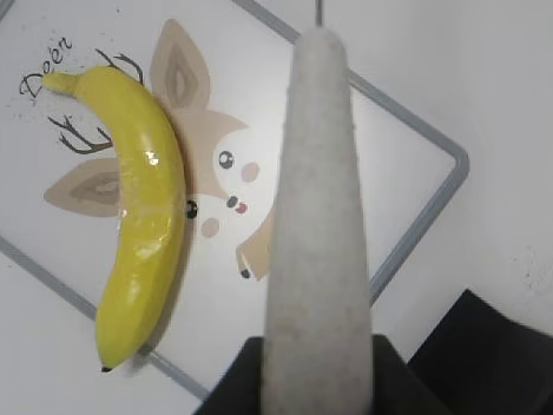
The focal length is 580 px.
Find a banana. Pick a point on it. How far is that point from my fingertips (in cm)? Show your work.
Where the fingertips would meet: at (318, 382), depth ≈ 12.1 cm
Banana: at (152, 177), depth ≈ 33.4 cm
Ahead = object depth - fingertip depth = 33.4 - 12.1 = 21.3 cm
Right of the fingertips ≈ -9.7 cm
Down from the fingertips ≈ -7.4 cm
Total distance = √(ahead² + right² + down²) = √(21.3² + (-9.7)² + (-7.4)²) = 24.5 cm
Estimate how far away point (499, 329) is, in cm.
32.7
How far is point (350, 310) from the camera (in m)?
0.097
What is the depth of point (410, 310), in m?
0.353
